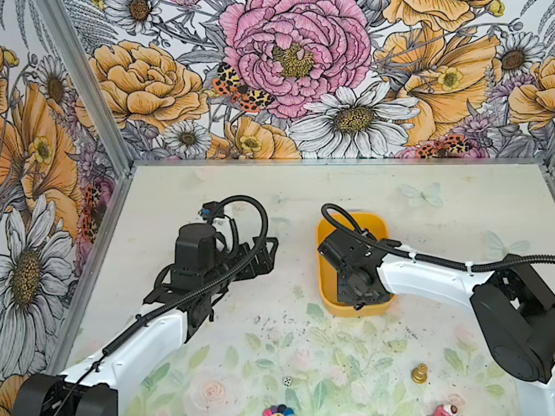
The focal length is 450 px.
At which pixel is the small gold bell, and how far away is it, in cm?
(419, 375), 85.0 cm
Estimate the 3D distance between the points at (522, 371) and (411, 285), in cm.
17.9
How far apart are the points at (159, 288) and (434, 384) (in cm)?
54.2
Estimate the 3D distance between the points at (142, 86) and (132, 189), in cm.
27.1
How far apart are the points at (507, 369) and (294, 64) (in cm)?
78.2
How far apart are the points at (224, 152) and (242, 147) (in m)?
0.06
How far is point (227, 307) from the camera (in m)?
0.96
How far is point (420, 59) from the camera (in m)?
1.05
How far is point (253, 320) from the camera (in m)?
0.95
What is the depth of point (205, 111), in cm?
115.2
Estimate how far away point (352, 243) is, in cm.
78.1
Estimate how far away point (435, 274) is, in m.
0.61
